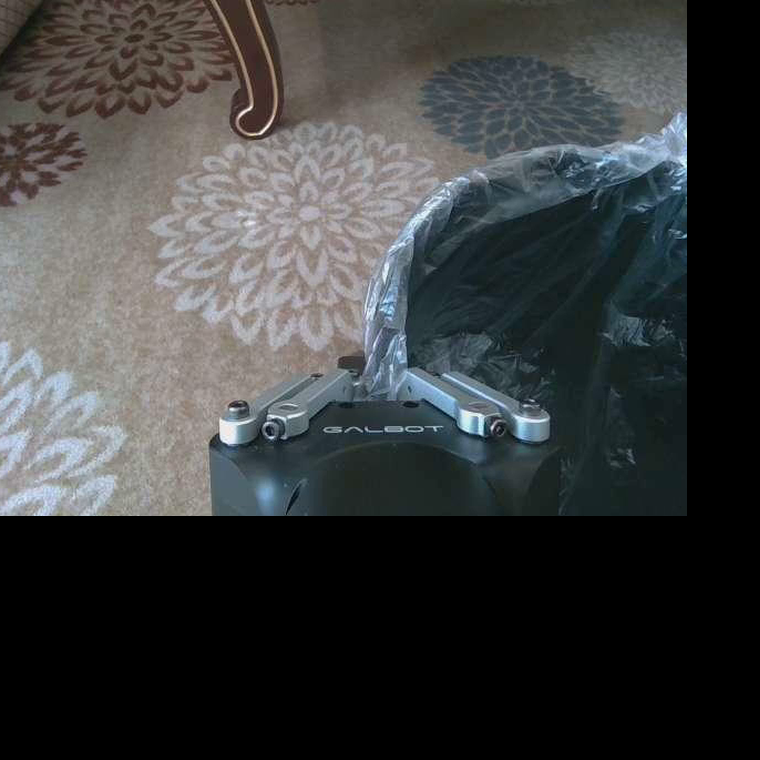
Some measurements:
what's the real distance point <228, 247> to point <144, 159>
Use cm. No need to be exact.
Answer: I get 25 centimetres.
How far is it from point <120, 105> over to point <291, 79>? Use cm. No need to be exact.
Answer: About 33 centimetres apart.
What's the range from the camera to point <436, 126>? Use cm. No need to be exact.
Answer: Approximately 79 centimetres.
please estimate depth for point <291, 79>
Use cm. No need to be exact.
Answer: It's about 88 centimetres away.
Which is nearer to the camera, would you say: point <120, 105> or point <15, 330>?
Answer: The closer one is point <15, 330>.
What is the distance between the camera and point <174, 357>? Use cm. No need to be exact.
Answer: 51 centimetres, roughly.
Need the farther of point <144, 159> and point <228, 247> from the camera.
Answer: Point <144, 159> sits farther back.
